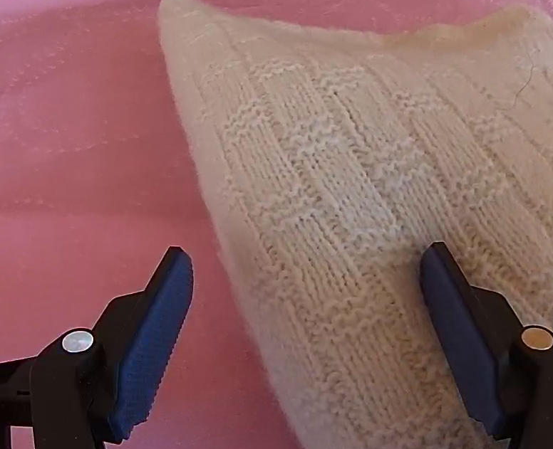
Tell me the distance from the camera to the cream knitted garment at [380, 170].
127 millimeters

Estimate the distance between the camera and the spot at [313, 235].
120 millimeters

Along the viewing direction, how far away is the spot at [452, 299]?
91 millimeters

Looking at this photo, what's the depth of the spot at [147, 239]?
187 millimeters

